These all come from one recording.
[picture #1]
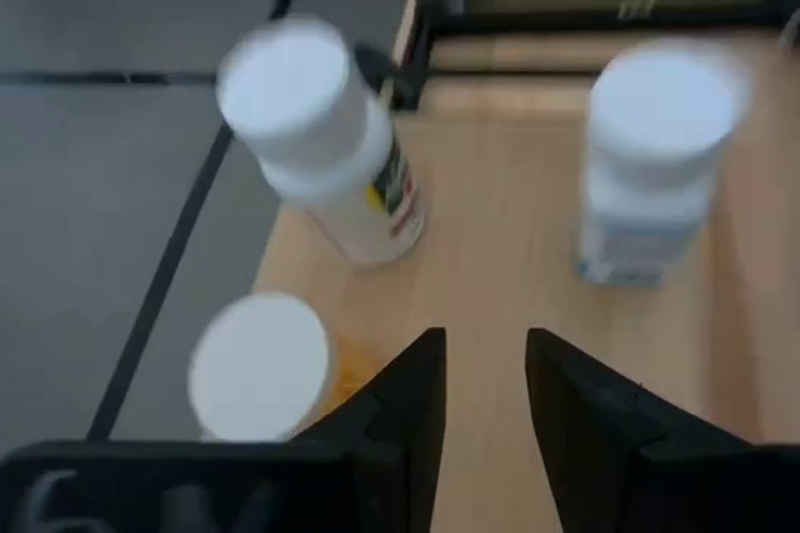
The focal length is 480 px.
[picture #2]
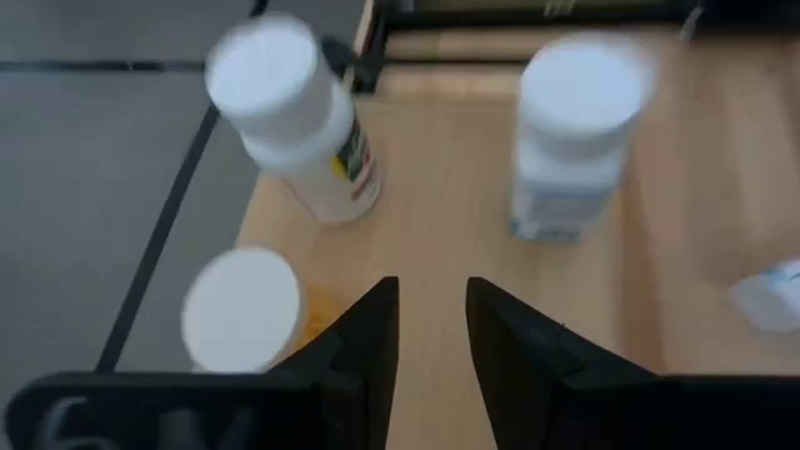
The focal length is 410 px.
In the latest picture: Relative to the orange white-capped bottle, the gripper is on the right.
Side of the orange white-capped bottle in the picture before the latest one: left.
